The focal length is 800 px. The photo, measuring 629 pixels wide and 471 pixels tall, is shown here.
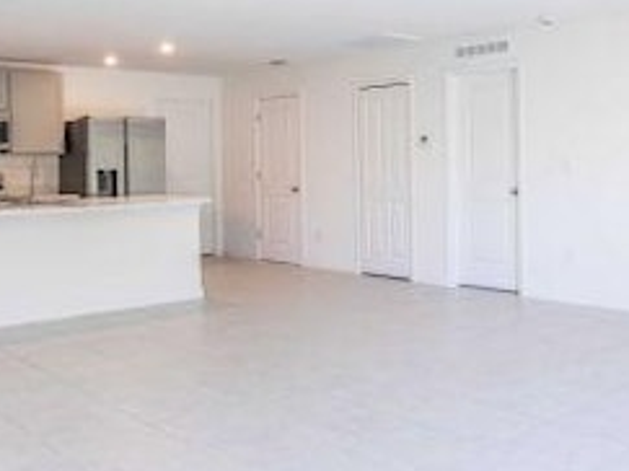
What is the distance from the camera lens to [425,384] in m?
4.31

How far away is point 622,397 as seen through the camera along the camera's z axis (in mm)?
3983

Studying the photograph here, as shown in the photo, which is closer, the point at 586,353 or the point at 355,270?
the point at 586,353

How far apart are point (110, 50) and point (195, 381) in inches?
168

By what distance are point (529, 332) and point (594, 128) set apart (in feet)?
5.97

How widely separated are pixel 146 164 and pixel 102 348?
3960 millimetres

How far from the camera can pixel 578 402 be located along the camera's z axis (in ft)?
12.8

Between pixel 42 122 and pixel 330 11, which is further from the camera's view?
pixel 42 122

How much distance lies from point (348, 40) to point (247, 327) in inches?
111

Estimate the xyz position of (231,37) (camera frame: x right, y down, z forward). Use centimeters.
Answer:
(-71, -173, 690)

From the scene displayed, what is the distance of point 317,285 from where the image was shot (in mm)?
7648

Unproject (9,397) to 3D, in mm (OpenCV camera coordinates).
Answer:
(-1545, 811, 4302)

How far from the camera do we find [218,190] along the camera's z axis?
10196 mm

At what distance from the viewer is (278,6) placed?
18.1 feet

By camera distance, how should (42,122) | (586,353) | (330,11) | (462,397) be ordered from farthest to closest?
(42,122) → (330,11) → (586,353) → (462,397)

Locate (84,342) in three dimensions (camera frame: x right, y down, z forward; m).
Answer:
(-1.49, 0.69, 5.46)

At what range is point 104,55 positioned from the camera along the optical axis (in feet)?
26.4

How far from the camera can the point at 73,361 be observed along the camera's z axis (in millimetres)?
5006

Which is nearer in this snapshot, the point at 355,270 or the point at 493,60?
the point at 493,60

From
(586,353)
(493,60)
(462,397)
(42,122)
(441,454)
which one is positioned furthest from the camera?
(42,122)

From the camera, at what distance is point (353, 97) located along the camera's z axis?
323 inches

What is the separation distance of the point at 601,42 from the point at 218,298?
3.82 metres

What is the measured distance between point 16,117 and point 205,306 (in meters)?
3.10
